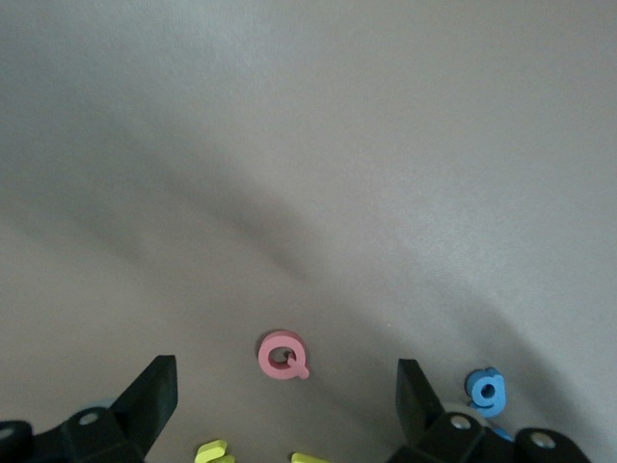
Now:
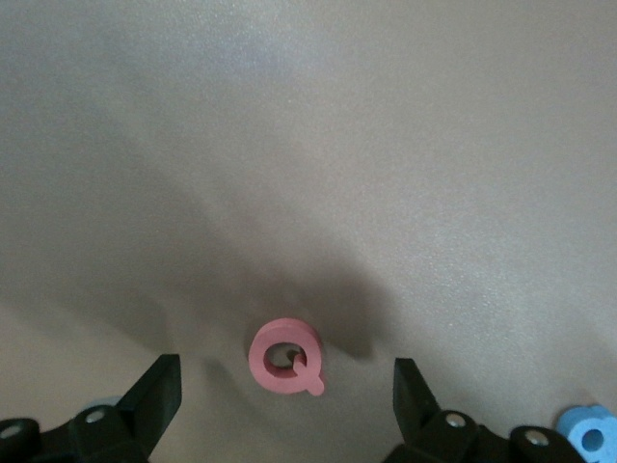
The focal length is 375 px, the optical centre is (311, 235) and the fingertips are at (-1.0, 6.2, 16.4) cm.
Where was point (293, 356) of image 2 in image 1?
[287, 354]
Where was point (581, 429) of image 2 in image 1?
[480, 385]
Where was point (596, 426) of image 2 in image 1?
[489, 382]
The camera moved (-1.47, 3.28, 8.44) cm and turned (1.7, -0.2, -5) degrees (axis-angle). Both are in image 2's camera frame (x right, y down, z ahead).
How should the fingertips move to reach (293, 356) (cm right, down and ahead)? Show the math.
In image 1: (287, 354)
Lens distortion: small
With the camera's turn undone = (287, 354) rotated by (-1.7, 0.2, 5) degrees = (277, 364)
Parallax in x = 277 - 293 = -16 px
Pixels from centre = 277 - 311 = -34 px
Depth = (focal length * move right - pixels from centre * move ahead) / parallax = (375 * (-1.47) - (-34) * 8.44) / (-16) = (-551.25 - (-286.96)) / (-16) = -264.29 / (-16) = 16.5 cm
Right of the camera = (x - centre x) * depth / focal length = (293 - 311) * 16.5 / 375 = -0.8 cm
Down from the camera = (y - centre y) * depth / focal length = (356 - 235) * 16.5 / 375 = 5.3 cm
Offset = (right, down, depth) - fingertips = (-0.8, 5.3, 16.5) - (-1.0, 6.2, 16.4) = (0.2, -0.9, 0.1) cm
Between the fingers? yes
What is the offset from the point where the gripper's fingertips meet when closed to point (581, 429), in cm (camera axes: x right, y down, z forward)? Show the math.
In image 1: (480, 385)
Lens distortion: small
With the camera's turn undone = (480, 385) rotated by (-1.7, 0.2, 5) degrees = (469, 413)
Parallax in x = 469 - 581 = -112 px
Pixels from centre = 469 - 311 = 158 px
Depth = (focal length * move right - pixels from centre * move ahead) / parallax = (375 * (-1.47) - 158 * 8.44) / (-112) = (-551.25 - 1333.52) / (-112) = -1884.77 / (-112) = 16.8 cm
Right of the camera ~ 12.2 cm
Down from the camera ~ 8.8 cm
Offset = (right, down, depth) - fingertips = (12.2, 8.8, 16.8) - (-1.0, 6.2, 16.4) = (13.2, 2.6, 0.4) cm
Between the fingers? no
